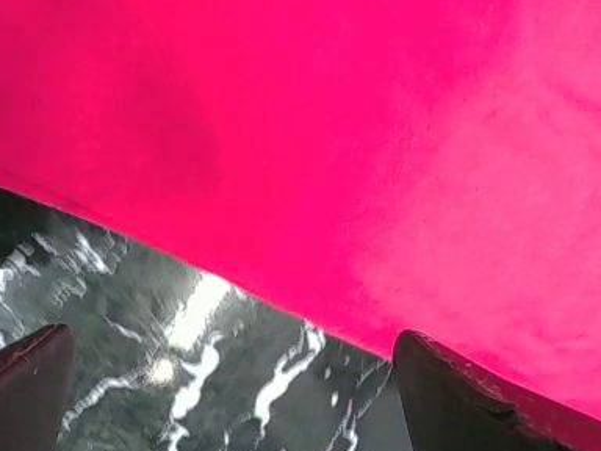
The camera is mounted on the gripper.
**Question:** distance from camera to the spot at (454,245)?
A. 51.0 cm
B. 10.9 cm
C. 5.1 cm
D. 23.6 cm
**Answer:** D. 23.6 cm

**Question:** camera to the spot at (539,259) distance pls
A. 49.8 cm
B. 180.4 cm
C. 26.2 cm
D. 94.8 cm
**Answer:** C. 26.2 cm

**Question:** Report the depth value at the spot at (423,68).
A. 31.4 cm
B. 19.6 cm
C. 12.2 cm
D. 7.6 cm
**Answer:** B. 19.6 cm

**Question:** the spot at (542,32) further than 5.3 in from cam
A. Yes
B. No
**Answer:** A. Yes

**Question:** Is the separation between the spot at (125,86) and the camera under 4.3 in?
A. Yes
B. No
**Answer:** B. No

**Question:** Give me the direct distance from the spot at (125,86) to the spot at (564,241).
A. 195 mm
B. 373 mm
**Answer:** A. 195 mm

